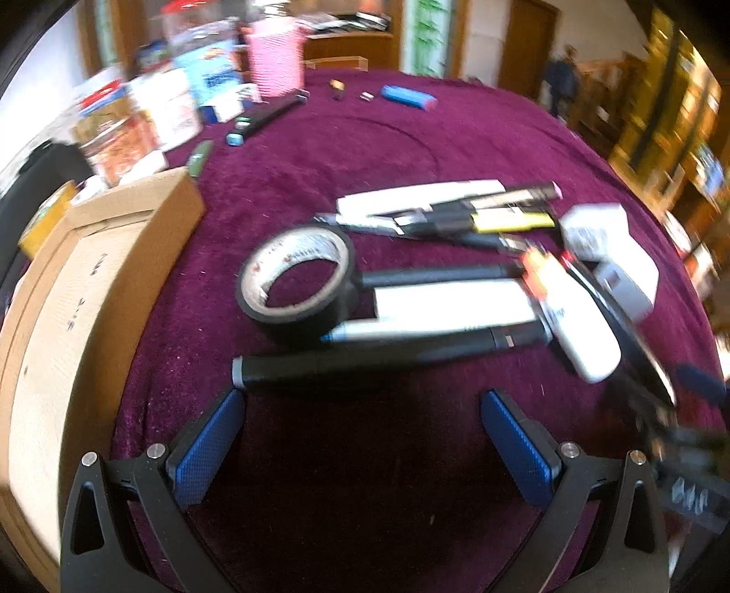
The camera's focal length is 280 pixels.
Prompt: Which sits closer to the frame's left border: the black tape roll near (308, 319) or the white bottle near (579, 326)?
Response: The black tape roll

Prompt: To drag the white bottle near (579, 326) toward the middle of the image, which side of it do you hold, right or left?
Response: Left

